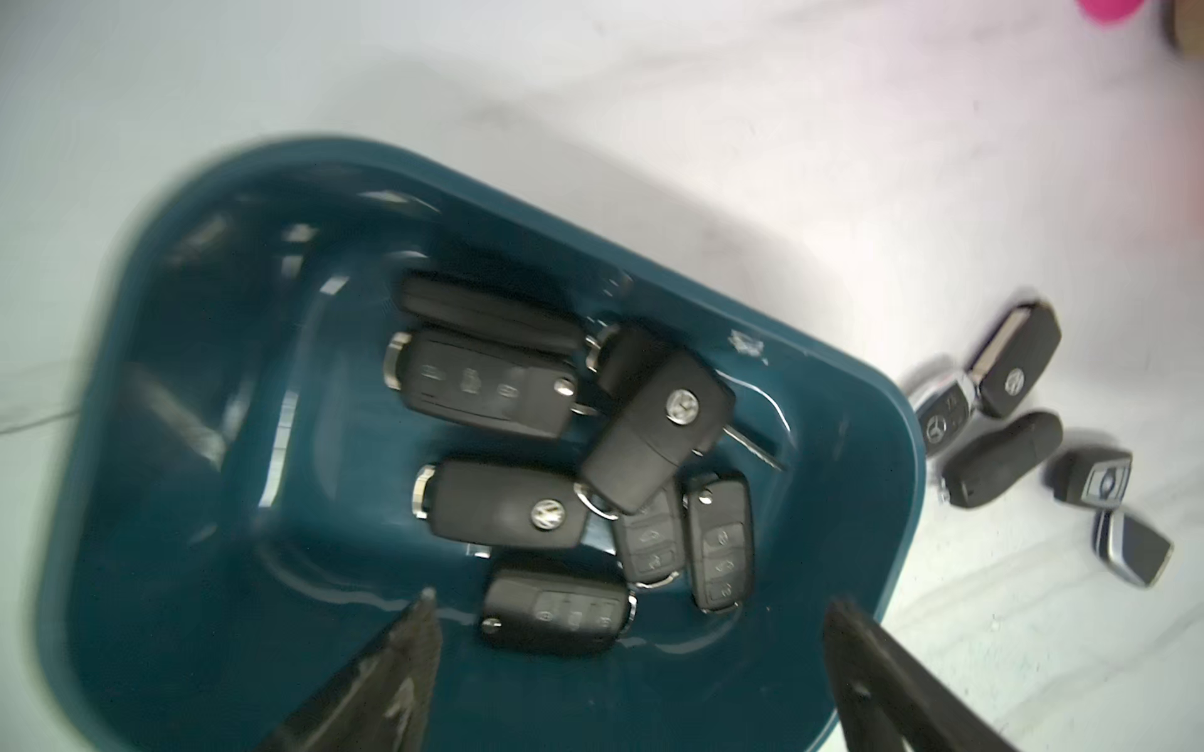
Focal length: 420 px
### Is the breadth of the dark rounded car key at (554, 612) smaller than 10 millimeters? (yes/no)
No

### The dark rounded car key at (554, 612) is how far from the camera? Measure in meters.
Approximately 0.174 meters

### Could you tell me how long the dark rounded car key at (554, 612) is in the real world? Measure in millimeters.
Approximately 63 millimeters

